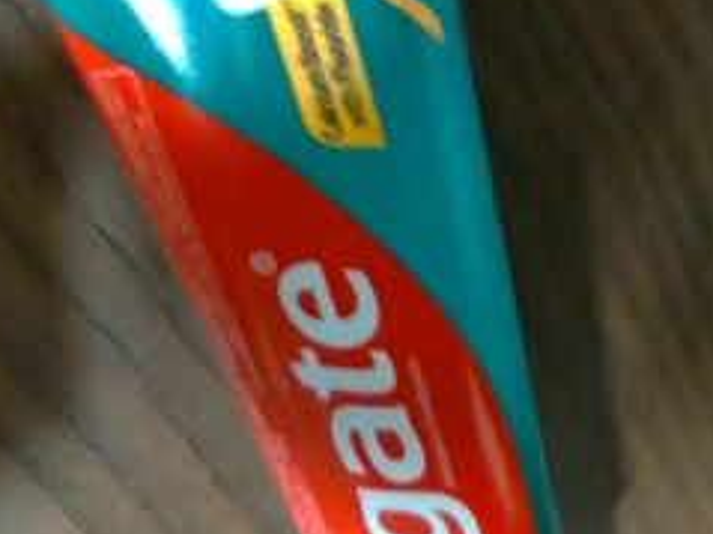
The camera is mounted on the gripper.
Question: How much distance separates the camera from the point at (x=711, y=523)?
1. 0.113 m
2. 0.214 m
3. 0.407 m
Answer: 1

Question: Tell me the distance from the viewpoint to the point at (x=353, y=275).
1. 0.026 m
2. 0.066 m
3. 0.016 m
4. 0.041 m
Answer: 2

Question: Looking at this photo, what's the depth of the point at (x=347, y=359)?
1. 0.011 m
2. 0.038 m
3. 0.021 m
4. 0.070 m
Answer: 4

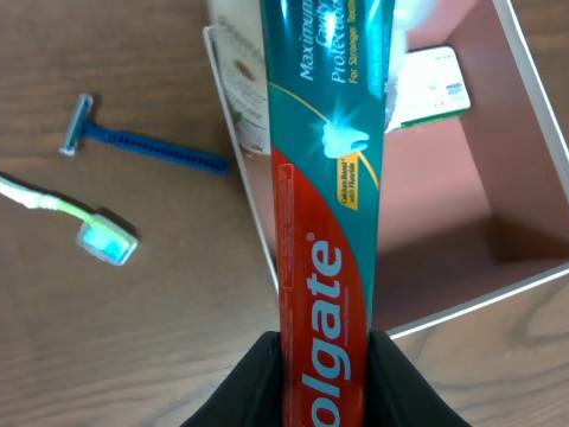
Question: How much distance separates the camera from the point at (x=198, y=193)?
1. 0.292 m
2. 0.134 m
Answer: 1

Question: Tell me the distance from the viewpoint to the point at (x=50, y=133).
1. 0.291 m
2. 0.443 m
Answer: 1

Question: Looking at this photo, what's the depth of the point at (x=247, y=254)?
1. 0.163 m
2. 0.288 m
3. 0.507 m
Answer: 2

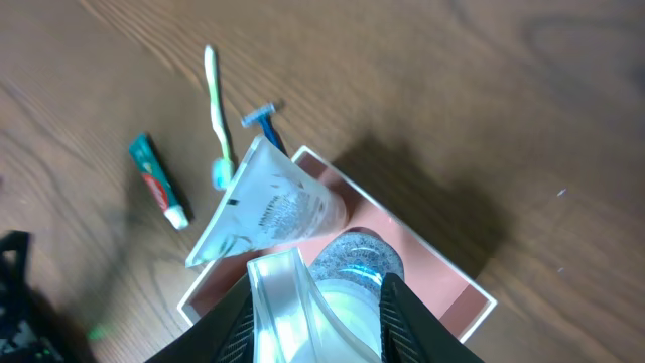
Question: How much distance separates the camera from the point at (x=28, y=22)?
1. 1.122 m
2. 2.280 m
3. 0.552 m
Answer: 3

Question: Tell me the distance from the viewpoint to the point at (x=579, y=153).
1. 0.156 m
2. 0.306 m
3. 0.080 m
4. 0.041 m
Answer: 2

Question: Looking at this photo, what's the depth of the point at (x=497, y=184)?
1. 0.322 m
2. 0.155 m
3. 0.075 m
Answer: 1

